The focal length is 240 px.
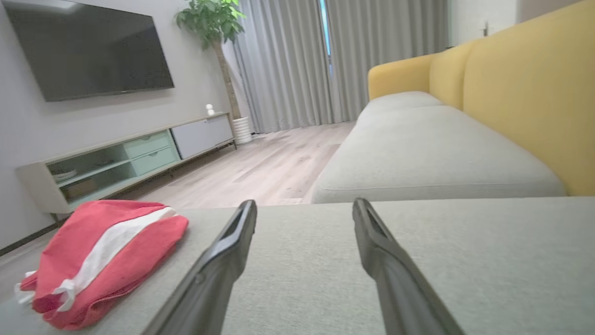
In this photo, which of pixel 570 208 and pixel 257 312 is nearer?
pixel 257 312

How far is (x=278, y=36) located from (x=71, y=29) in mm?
2410

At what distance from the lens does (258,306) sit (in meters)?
0.250

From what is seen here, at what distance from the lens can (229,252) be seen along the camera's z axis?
8.4cm

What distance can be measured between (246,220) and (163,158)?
2430mm

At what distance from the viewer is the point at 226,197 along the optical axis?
5.403 feet

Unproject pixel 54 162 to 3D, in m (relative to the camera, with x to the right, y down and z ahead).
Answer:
(-1.591, -0.034, 1.547)

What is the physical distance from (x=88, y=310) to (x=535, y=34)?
44.29 inches

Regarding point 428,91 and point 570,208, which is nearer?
point 570,208

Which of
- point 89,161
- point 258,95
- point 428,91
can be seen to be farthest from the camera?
point 258,95

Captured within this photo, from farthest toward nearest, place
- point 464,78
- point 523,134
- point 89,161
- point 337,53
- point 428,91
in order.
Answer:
point 337,53 → point 428,91 → point 89,161 → point 464,78 → point 523,134

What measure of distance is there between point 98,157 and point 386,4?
11.417 feet

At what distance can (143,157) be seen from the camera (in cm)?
203.5

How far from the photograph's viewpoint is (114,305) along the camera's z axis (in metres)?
0.293

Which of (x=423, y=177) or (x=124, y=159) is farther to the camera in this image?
(x=124, y=159)

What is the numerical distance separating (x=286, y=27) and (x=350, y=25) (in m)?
0.899

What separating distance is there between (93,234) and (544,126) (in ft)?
3.137

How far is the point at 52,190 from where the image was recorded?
4.929ft

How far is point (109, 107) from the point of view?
83.54 inches

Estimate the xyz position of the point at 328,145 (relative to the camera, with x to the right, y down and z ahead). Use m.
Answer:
(0.315, -0.216, 2.425)

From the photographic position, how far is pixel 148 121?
245.6 centimetres

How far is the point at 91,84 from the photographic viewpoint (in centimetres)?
193.3

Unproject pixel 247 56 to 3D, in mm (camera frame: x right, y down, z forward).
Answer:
(-762, -1686, 3826)
